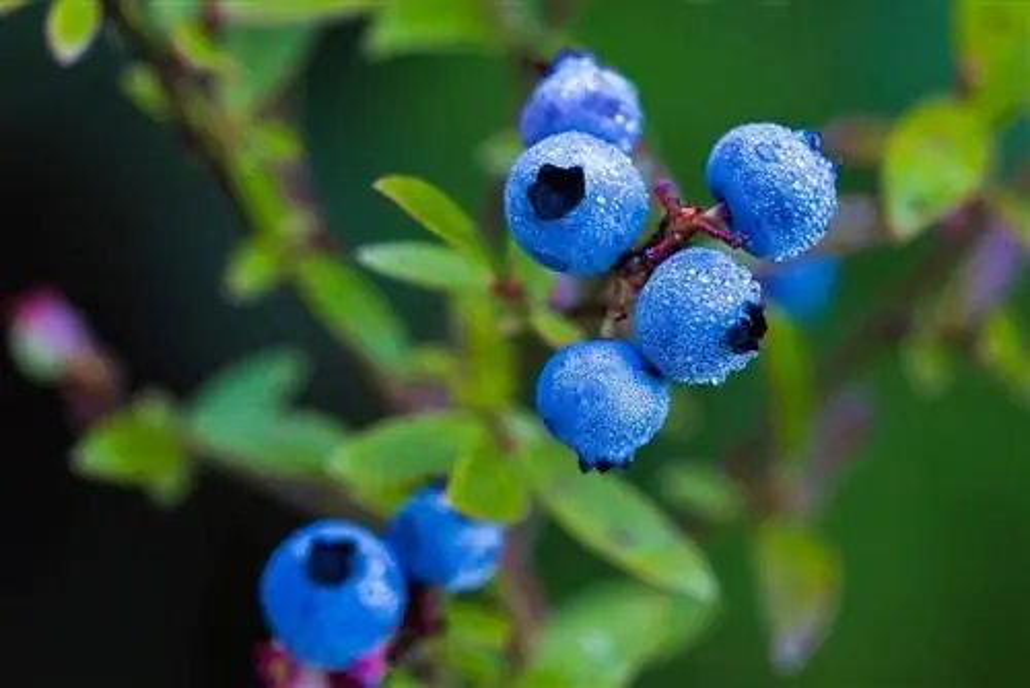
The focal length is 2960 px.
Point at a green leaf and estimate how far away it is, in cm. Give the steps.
Position in the image: (616, 522)
Edge pixels: (520, 454), (715, 594)
Apparent span = √((715 - 520)² + (594 - 454)²) = 240 px
Actual span ≈ 1.9 cm
Depth = focal length · actual span / apparent span = 2960 · 1.9 / 240 = 23.4 cm
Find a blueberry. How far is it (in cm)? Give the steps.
Position in the image: (332, 594)
Edge pixels: (328, 668), (336, 522)
Apparent span = √((336 - 328)² + (668 - 522)²) = 146 px
Actual span ≈ 1.0 cm
Depth = focal length · actual span / apparent span = 2960 · 1.0 / 146 = 20.3 cm
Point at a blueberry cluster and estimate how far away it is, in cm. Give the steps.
Position in the image: (666, 270)
Edge pixels: (625, 464), (637, 93)
Apparent span = √((637 - 625)² + (464 - 93)²) = 371 px
Actual span ≈ 2.4 cm
Depth = focal length · actual span / apparent span = 2960 · 2.4 / 371 = 19.1 cm
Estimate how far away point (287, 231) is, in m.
0.249
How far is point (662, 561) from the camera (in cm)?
22.7
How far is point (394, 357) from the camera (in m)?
0.257
